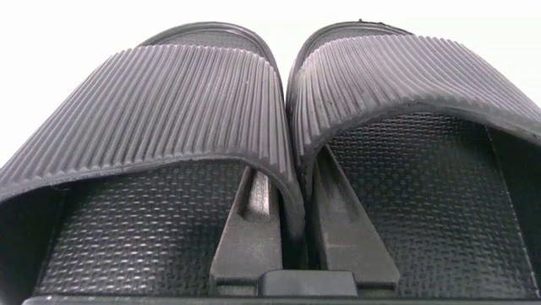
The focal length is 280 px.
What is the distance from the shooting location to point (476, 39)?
0.221 meters

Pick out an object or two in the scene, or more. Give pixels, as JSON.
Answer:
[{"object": "black slippers", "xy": [194, 110]}]

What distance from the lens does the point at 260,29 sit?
0.223 m

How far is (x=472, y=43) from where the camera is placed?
0.224m
